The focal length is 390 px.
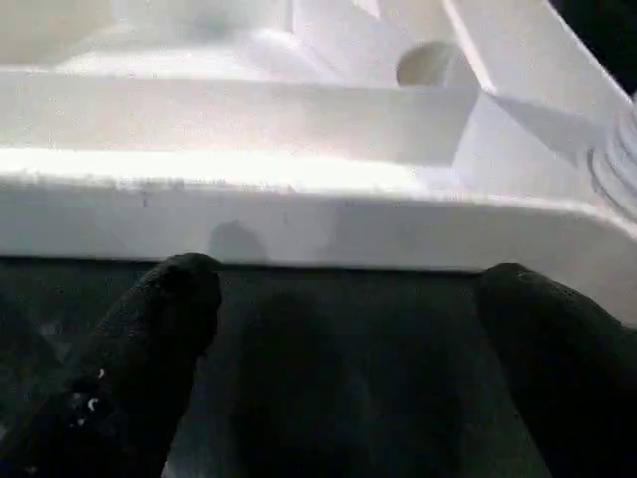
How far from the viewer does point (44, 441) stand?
52 millimetres

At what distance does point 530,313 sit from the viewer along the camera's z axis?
0.082m

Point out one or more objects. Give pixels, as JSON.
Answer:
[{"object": "side wall", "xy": [298, 219]}]

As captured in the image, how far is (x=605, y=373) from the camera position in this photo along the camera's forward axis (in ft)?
0.211
